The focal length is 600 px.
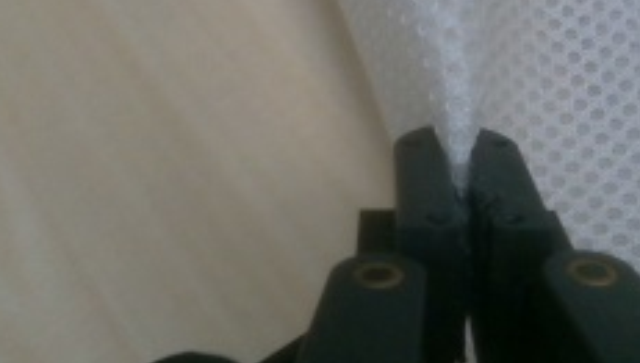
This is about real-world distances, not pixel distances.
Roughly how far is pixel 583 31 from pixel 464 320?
0.077 m

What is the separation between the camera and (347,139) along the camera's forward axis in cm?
13.5

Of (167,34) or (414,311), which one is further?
(167,34)

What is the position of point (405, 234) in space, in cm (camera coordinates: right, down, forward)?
(1.1, 0.7, 7.7)

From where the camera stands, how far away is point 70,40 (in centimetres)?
14.7

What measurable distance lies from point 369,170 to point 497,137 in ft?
0.131

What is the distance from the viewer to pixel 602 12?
0.406 ft

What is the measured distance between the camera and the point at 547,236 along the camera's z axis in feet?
0.243

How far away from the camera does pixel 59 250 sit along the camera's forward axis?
0.141 metres

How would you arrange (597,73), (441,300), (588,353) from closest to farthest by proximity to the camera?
(588,353) < (441,300) < (597,73)

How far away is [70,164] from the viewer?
143 mm

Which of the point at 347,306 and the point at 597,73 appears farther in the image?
the point at 597,73

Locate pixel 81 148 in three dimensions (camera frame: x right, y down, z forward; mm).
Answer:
(-53, -8, 143)

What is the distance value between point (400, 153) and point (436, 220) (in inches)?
0.73

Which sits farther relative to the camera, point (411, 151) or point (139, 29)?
point (139, 29)

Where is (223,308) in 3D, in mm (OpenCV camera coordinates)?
(-20, 27, 134)

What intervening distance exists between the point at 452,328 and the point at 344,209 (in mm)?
57

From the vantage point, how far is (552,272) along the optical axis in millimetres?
68

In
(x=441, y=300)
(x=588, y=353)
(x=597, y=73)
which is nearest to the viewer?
(x=588, y=353)

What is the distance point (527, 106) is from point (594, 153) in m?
0.017

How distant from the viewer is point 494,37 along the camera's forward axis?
0.119 m

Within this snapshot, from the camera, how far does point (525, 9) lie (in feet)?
0.405

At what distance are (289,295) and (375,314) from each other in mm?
70
